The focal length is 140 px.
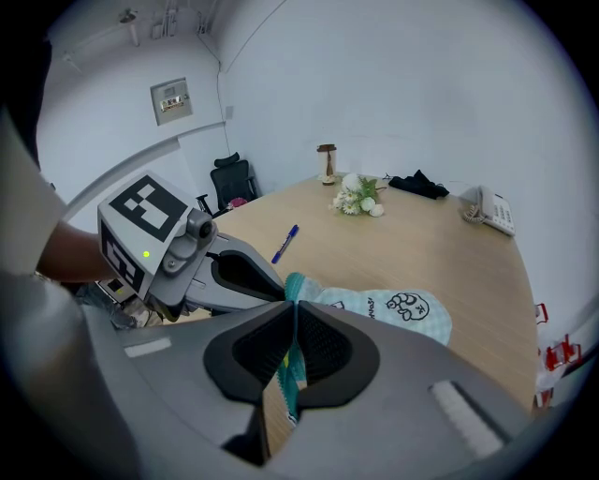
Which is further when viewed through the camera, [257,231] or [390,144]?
[390,144]

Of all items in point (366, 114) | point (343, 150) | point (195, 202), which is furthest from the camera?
point (343, 150)

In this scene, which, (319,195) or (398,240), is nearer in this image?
(398,240)

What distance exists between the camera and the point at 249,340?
2.42 inches

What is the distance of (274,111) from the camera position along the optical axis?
0.952 meters

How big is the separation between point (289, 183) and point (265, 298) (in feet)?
4.288

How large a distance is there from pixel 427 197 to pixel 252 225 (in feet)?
2.241

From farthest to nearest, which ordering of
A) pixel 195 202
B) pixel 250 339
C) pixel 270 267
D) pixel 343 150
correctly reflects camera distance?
pixel 343 150
pixel 270 267
pixel 195 202
pixel 250 339

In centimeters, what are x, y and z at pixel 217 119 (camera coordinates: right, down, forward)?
(-116.6, -168.6, 150.7)

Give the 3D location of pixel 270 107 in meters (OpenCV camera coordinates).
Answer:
(-0.253, -1.133, 0.963)

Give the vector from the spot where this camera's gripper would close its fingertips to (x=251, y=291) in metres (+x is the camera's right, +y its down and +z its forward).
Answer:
(-0.042, 0.003, 0.030)

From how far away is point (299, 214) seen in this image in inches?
18.41

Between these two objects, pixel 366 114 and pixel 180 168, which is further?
pixel 180 168

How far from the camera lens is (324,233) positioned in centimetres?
36.1

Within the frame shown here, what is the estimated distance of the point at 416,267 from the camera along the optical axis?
0.228 m

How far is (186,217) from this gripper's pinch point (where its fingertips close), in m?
0.119

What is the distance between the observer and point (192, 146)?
148.5 centimetres

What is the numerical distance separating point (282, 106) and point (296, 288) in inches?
51.88

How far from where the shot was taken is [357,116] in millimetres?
578

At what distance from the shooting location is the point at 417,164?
49.4 cm

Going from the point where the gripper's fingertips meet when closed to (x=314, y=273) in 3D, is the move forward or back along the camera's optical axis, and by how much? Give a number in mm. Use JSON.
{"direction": "forward", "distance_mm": 161}

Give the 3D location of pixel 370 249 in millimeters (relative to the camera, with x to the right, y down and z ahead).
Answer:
(156, 27, 290)

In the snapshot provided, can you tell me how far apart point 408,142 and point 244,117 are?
169.7cm

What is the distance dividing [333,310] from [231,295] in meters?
0.094

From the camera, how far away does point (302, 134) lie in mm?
899

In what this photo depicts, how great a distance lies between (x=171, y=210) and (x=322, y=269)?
25.0cm

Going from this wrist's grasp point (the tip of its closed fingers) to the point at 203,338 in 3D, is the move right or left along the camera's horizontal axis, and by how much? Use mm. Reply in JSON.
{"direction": "left", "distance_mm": 38}
